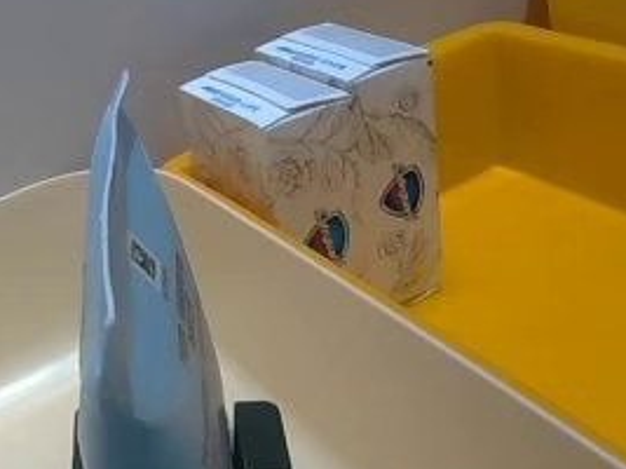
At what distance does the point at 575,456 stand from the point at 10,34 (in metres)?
0.24

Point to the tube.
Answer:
(153,397)

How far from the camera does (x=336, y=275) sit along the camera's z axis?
0.27 meters

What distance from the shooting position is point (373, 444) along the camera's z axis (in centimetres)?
27.5

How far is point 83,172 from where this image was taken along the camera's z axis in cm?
35.9

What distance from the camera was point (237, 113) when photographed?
1.041 ft

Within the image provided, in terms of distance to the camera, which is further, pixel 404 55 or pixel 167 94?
pixel 167 94

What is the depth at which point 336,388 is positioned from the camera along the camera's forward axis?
0.934 feet

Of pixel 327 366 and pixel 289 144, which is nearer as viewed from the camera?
pixel 327 366

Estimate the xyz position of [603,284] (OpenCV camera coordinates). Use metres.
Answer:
(0.108, 0.020, 0.375)

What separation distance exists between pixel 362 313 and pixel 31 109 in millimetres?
163

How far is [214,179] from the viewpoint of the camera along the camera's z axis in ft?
1.15

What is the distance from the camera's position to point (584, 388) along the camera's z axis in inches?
12.95

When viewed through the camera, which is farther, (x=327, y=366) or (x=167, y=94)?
(x=167, y=94)

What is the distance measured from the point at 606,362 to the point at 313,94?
137 millimetres

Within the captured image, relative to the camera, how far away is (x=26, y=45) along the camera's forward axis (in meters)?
0.33

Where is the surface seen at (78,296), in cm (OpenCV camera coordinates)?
(-9.7, 2.6, 37.3)

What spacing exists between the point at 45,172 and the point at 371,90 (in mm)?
130
